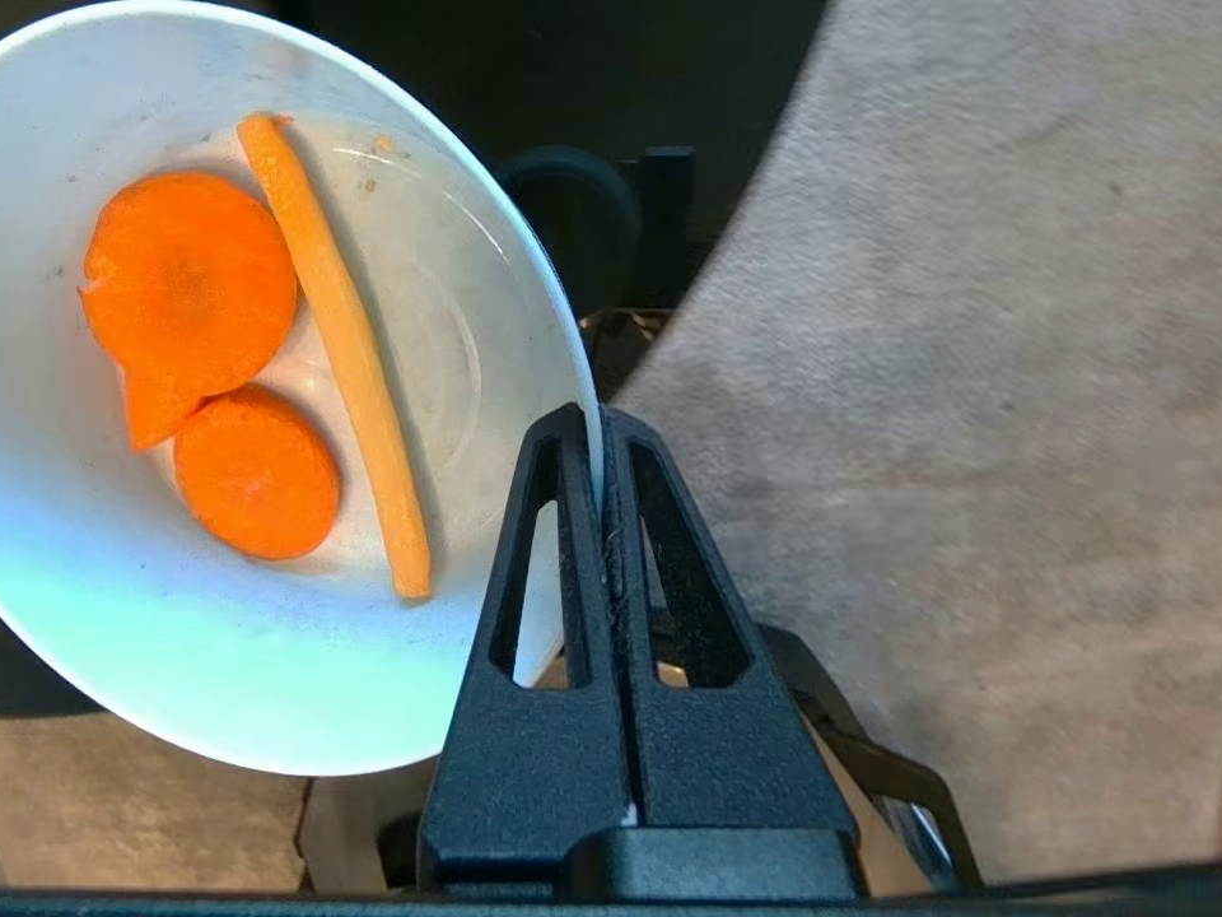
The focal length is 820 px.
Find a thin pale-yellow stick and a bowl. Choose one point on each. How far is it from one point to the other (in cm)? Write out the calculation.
Thin pale-yellow stick: pixel (276, 167), depth ≈ 14.5 cm
Bowl: pixel (271, 664), depth ≈ 16.4 cm
Difference across the image ≈ 9.3 cm
Depth difference = 16.4 - 14.5 = 1.9 cm
Straight-line distance = √(difference across the image² + depth difference²) = √(9.3² + 1.9²) = 9.5 cm
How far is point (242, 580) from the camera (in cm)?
17.2
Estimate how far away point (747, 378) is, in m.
0.750
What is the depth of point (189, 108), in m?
0.138
